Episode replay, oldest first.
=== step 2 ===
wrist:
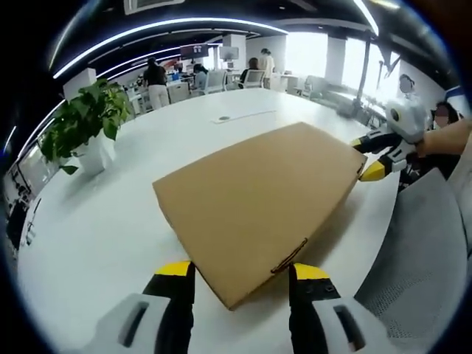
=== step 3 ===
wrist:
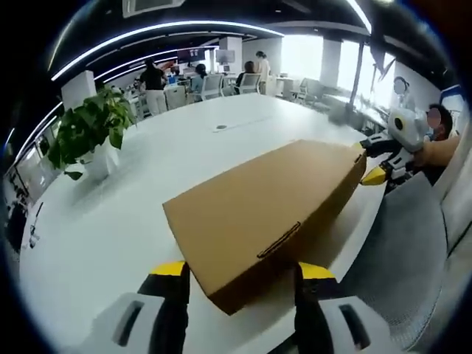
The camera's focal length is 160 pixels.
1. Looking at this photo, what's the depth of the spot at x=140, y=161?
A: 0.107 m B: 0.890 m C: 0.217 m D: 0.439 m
D
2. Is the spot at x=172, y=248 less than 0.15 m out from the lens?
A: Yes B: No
B
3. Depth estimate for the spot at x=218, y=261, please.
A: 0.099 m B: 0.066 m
A
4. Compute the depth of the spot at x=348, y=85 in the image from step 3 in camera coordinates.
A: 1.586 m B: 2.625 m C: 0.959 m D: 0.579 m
B
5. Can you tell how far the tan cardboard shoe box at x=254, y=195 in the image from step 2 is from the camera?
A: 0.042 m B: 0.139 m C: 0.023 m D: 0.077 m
B
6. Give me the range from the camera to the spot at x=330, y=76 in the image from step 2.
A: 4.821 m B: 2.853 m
B
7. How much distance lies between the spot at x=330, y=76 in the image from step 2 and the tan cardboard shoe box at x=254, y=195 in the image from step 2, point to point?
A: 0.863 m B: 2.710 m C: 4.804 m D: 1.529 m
C
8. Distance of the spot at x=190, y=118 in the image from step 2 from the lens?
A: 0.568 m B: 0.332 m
A
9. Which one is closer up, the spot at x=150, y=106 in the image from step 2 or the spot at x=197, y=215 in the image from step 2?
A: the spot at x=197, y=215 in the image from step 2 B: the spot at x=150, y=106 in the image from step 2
A
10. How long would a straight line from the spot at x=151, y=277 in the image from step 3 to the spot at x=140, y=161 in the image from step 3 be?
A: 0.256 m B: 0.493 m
B
